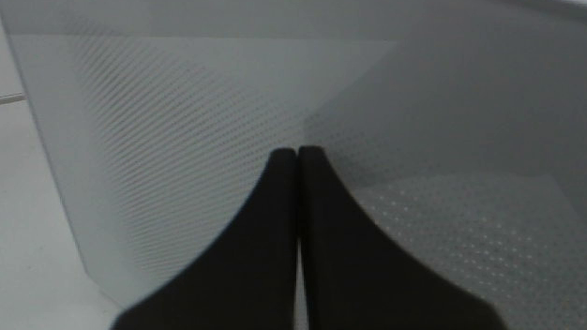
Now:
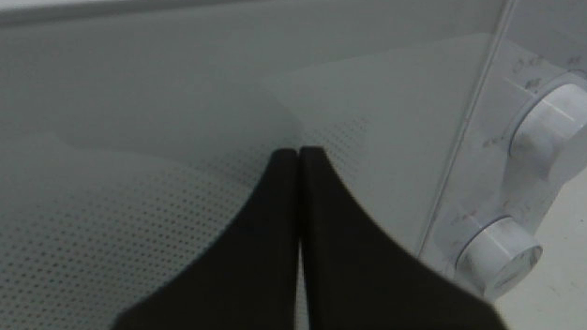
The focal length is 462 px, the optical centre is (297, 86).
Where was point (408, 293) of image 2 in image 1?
on the gripper
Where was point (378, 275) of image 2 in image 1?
on the gripper
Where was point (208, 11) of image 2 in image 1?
out of view
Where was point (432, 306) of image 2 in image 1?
on the gripper
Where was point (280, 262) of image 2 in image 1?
on the gripper
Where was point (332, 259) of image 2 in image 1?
on the gripper
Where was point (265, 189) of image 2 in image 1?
on the gripper
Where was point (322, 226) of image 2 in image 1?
on the gripper
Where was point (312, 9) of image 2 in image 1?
out of view
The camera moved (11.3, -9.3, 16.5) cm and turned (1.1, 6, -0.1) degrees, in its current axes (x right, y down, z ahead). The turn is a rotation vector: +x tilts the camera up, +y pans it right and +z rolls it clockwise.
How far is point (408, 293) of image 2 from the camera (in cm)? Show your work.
Same point in image 1: it moves with the camera, so can't triangulate
Depth by eye ≈ 5.9 cm
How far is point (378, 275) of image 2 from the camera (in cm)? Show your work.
Same point in image 1: it moves with the camera, so can't triangulate
Depth by eye ≈ 6.5 cm
